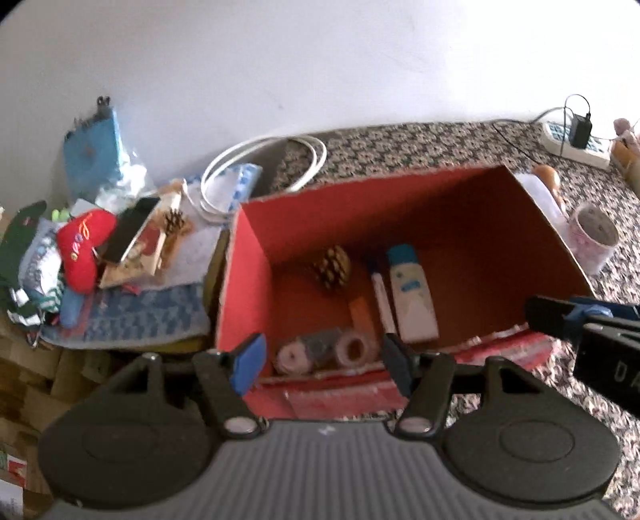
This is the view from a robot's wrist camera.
Suppose a depth sensor's output is colored so far things are bright and near things are dark. Which of the blue-capped bottle at [412, 297] or the white power strip shows up brighter? Answer in JSON. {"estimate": "the white power strip"}
If a scanner read this picture from top to bottom, which of the pine cone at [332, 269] or the white power strip would get scanned last? Answer in JSON. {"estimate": "the pine cone"}
Between the white power strip and the image centre, which has the smaller pixel x-coordinate, the object or the centre? Answer in JSON. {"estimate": "the centre"}
Seen from the camera, in which direction would pushing the blue-capped bottle at [412, 297] sideways never bring it nearer to the white power strip: right or left? Answer in JSON. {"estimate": "left"}
If the photo is revealed on screen with an upward wipe, which of the blue-capped bottle at [412, 297] or the white power strip shows up first? Answer in JSON. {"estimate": "the blue-capped bottle"}
Suppose someone insists the blue-capped bottle at [412, 297] is not farther from the camera than the white power strip. Are they right or wrong? Answer in JSON. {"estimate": "right"}
